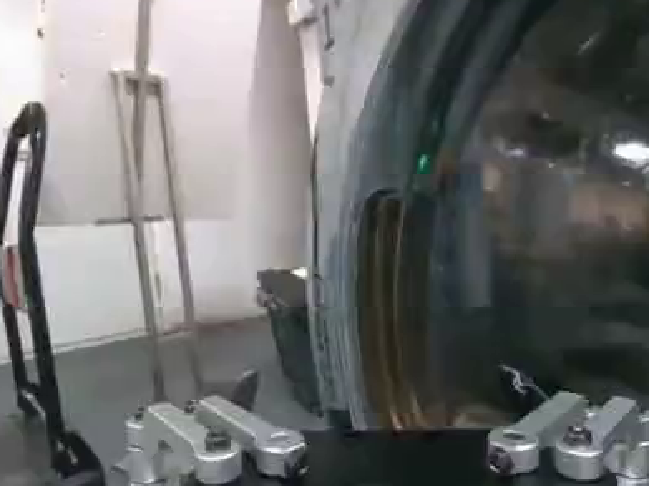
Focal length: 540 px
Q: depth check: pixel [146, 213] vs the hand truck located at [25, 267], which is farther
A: pixel [146, 213]
